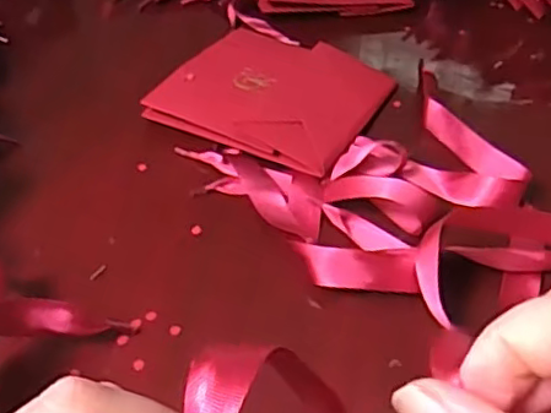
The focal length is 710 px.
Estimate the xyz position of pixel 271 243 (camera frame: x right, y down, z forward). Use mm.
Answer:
(-2, 21, 414)

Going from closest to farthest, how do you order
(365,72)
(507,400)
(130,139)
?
(507,400) < (130,139) < (365,72)

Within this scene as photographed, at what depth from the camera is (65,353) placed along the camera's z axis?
363 mm

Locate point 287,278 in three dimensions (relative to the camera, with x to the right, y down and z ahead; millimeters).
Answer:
(7, 40, 397)

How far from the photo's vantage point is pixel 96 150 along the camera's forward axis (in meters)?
0.472

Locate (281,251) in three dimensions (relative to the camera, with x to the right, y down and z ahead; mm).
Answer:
(4, 26, 410)

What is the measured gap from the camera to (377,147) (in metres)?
0.462

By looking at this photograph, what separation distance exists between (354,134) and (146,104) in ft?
0.479

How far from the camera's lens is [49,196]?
43.8 centimetres

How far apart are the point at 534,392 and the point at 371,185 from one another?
27.6cm

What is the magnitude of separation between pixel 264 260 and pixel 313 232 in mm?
37

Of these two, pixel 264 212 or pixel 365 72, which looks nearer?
pixel 264 212

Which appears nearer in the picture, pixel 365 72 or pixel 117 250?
pixel 117 250

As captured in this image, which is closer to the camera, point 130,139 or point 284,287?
point 284,287

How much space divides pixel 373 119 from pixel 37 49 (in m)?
0.281

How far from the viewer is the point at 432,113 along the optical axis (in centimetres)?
49.6

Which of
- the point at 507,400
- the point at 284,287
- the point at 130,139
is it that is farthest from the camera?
the point at 130,139

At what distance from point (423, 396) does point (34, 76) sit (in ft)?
1.512

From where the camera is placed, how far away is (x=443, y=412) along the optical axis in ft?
0.523

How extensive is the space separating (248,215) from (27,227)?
5.02 inches

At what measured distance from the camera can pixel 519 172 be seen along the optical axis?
17.50 inches

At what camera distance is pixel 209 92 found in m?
0.506

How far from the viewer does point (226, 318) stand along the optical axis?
37.9cm
